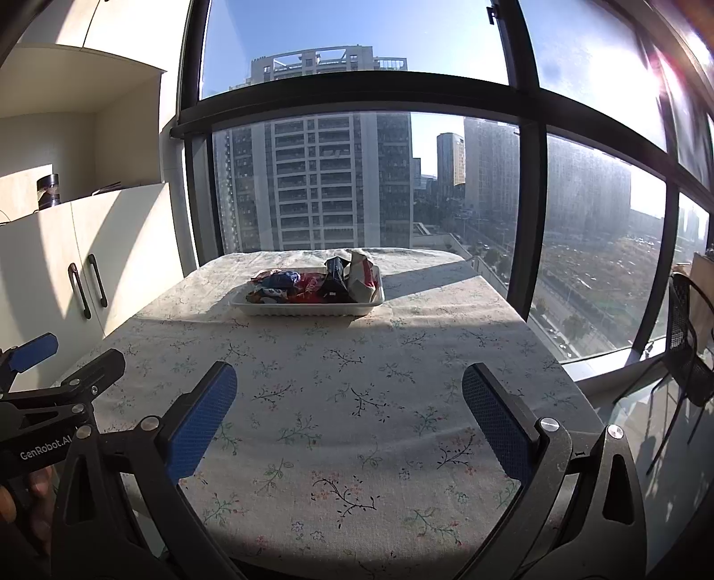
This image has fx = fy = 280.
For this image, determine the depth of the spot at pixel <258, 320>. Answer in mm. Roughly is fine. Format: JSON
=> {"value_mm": 465}
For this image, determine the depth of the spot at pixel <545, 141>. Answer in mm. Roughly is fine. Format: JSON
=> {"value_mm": 618}
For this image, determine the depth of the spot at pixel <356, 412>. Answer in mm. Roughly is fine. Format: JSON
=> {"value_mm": 270}
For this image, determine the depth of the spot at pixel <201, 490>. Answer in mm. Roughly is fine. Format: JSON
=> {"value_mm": 167}
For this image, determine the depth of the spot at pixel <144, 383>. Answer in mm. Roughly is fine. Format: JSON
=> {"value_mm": 290}
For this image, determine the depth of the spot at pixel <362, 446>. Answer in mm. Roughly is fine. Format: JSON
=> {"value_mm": 227}
